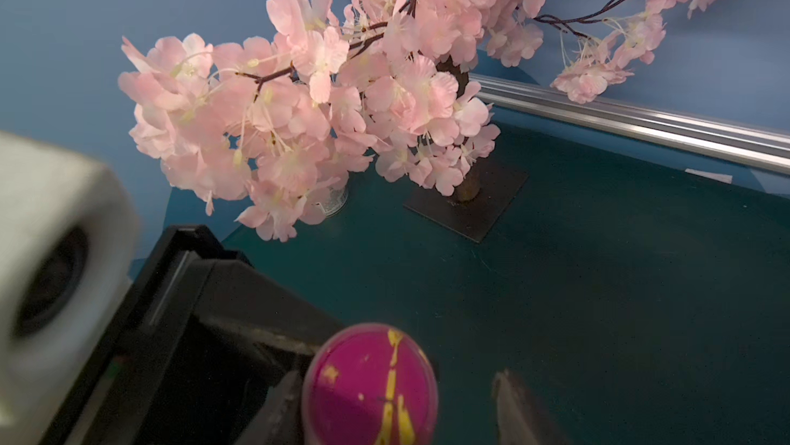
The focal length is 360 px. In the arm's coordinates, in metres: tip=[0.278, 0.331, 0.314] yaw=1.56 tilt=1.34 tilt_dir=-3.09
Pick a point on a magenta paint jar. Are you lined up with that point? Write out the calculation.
Magenta paint jar: pixel (370, 382)
Where the gripper would land if it went straight down: (397, 398)
Gap right in the image ≈ -0.003 m
Gap up in the image ≈ -0.002 m
Image right, in the arm's axes = (cos(yaw), sin(yaw)) = (cos(1.56), sin(1.56)) = (0.011, 1.000)
Image up, in the arm's axes = (-sin(yaw), cos(yaw)) = (-1.000, 0.011)
Move = gap right · image right + gap up · image up = -0.003 · (0.011, 1.000) + (-0.002) · (-1.000, 0.011) = (0.002, -0.003) m
Goal = tip + move = (0.278, 0.331) + (0.002, -0.003) = (0.280, 0.328) m
Length of the move = √(0.002² + (-0.003)²) = 0.004 m
Lined up (within 0.02 m)? 0.004 < 0.02, so yes
